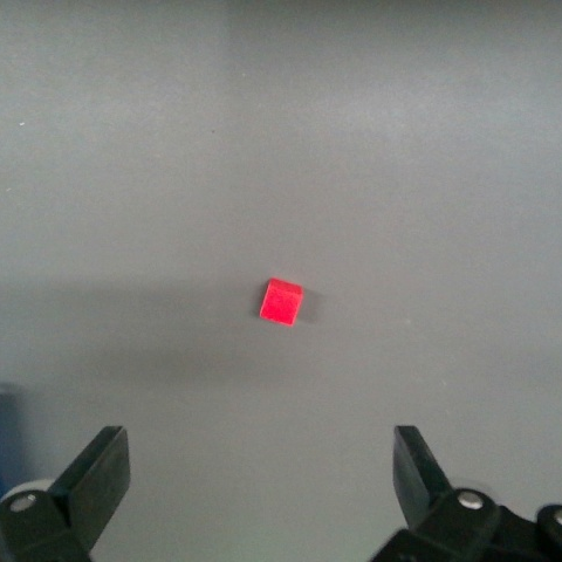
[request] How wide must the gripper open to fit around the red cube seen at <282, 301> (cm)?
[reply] I'd say 3.6cm.
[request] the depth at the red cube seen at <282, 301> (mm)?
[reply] I'd estimate 464mm.
